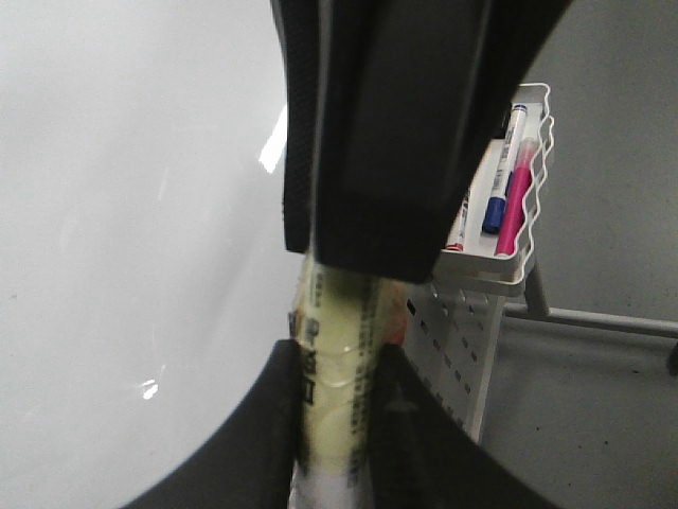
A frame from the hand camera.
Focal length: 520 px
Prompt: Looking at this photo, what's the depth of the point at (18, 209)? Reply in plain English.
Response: Around 22.4 cm.

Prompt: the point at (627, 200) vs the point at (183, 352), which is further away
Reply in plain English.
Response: I'd go with the point at (627, 200).

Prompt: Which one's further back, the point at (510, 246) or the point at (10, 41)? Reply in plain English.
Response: It's the point at (510, 246).

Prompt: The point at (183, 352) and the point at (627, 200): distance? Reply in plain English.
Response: Approximately 120.5 cm.

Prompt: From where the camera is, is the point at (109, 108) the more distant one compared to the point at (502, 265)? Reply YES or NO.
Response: NO

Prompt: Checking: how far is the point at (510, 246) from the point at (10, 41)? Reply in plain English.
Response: I get 37.2 cm.

